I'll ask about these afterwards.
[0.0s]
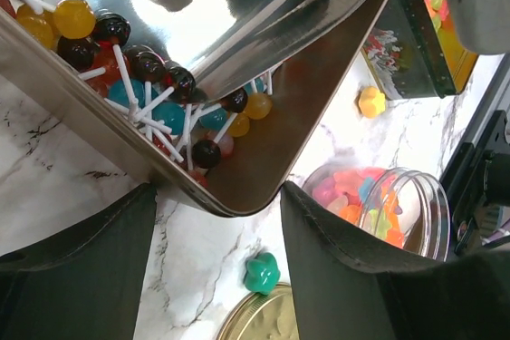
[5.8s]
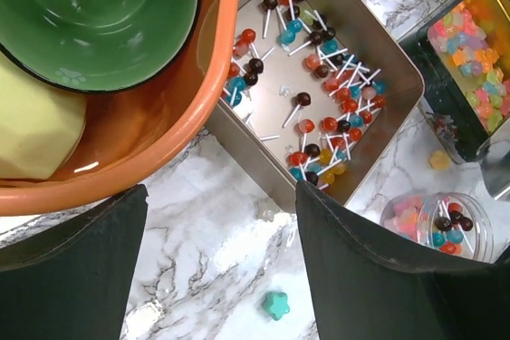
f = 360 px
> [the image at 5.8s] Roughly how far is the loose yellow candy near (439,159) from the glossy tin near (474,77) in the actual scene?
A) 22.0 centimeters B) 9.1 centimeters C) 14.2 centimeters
C
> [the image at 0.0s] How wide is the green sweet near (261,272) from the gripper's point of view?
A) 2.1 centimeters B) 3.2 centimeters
A
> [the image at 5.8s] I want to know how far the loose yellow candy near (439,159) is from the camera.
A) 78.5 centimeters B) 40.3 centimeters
B
